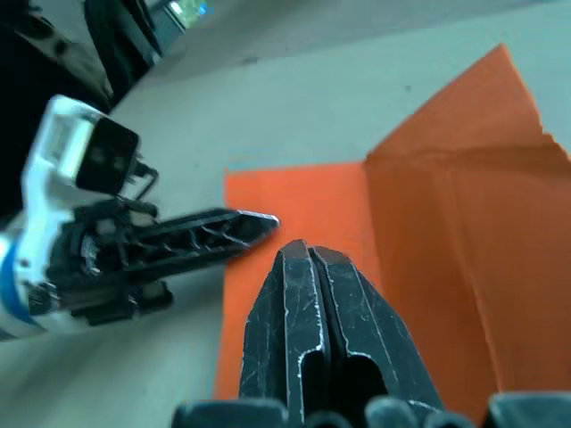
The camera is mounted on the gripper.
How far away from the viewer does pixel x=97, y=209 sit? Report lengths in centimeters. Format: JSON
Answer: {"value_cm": 17.0}
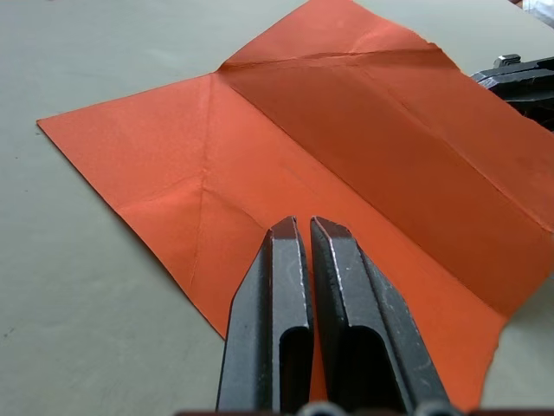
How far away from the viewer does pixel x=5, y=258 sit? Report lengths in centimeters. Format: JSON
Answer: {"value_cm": 8.7}
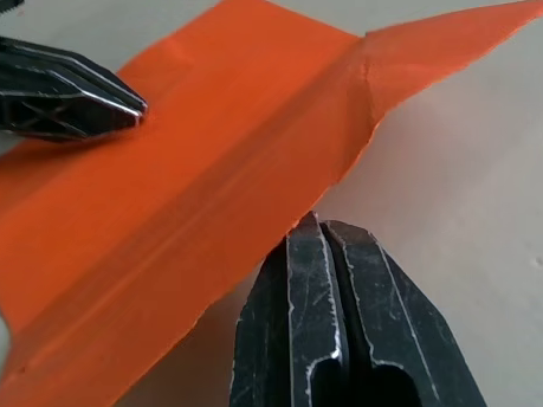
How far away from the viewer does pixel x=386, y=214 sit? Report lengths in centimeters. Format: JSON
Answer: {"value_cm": 12.5}
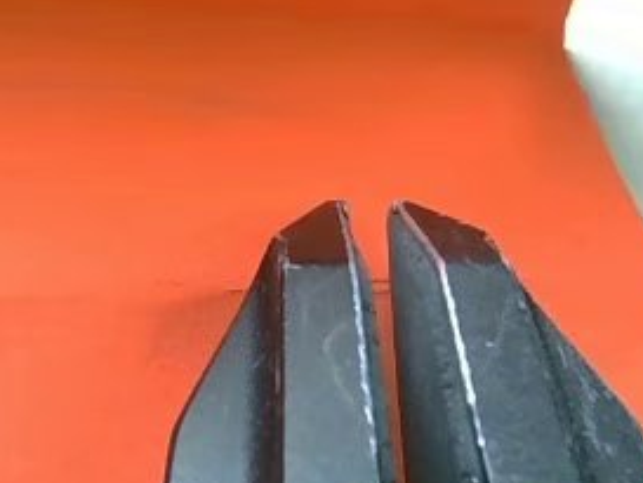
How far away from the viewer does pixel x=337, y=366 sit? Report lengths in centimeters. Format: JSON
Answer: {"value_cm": 6.9}
